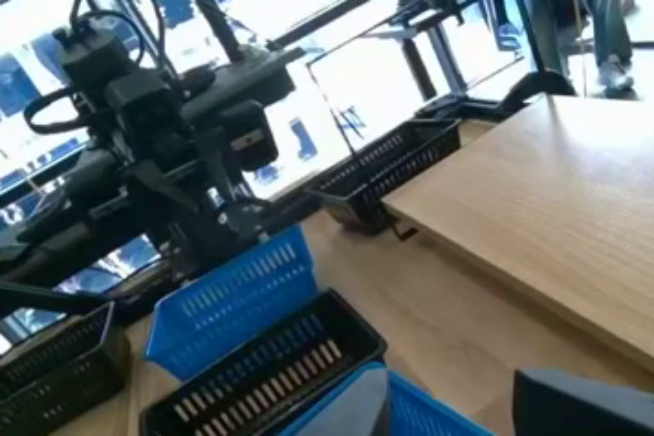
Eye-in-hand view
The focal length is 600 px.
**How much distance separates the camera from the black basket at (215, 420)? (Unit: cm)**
About 42.5 centimetres.

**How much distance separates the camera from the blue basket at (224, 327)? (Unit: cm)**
About 47.3 centimetres.

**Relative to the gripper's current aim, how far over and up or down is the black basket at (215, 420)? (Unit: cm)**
14.5 centimetres left, 18.1 centimetres down.

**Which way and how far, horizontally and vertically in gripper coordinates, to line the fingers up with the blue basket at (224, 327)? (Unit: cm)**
15.3 centimetres left, 13.7 centimetres down.

